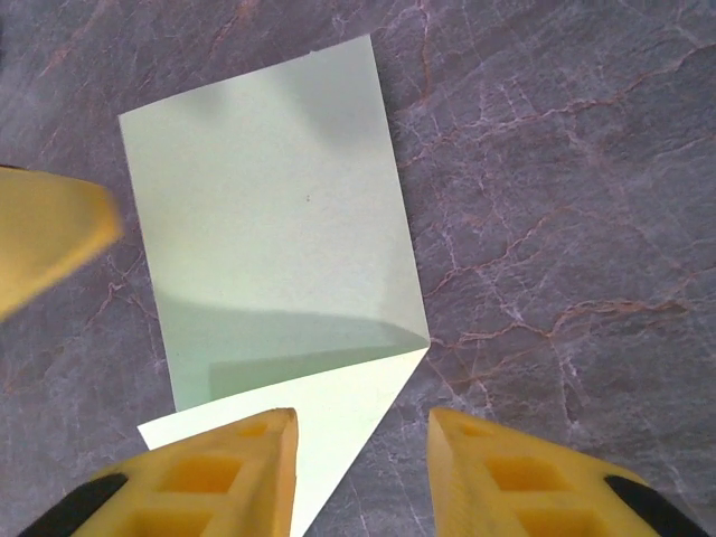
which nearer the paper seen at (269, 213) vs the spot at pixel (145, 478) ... The spot at pixel (145, 478).
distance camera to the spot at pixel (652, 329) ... 0.104 m.
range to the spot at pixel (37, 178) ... 0.097 m.
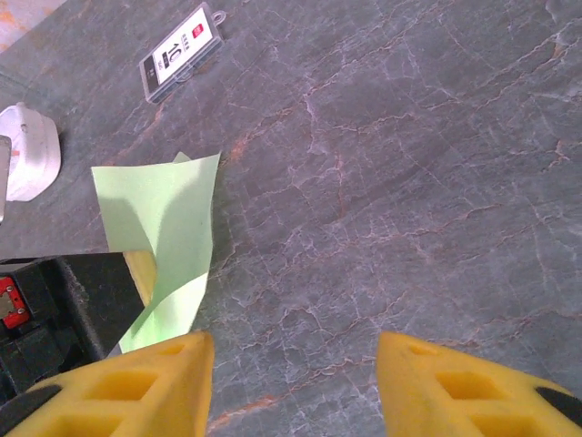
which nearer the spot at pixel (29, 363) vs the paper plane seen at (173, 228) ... The spot at pixel (29, 363).
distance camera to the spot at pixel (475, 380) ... 0.071 m.
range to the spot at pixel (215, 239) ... 0.251 m.
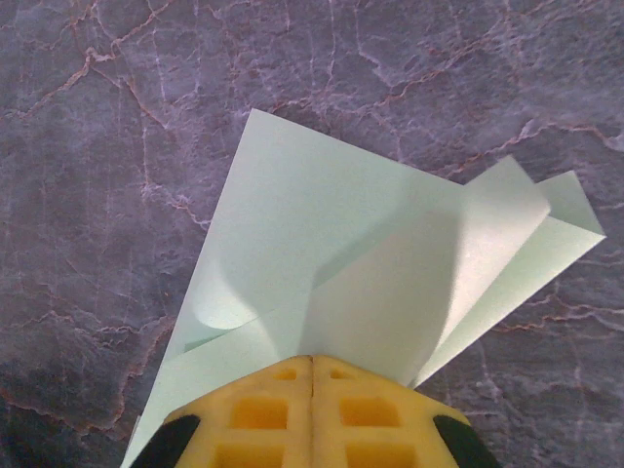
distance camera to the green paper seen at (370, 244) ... 0.088 m.
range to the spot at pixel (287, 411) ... 0.069 m.
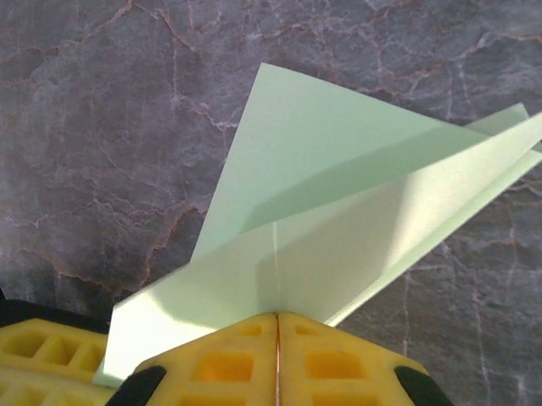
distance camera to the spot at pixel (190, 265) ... 0.107 m.
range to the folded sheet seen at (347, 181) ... 0.103 m.
